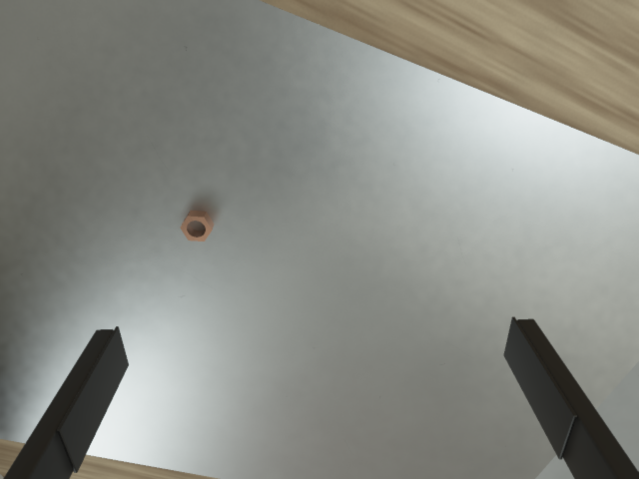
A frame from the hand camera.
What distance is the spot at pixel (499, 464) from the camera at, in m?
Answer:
About 0.322 m
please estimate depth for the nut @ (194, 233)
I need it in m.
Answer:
About 0.223 m
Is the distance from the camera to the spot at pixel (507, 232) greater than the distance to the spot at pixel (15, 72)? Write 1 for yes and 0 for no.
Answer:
1
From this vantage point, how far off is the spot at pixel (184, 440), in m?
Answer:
About 0.294 m
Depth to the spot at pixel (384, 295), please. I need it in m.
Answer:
About 0.250 m
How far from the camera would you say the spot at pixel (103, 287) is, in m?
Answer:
About 0.238 m
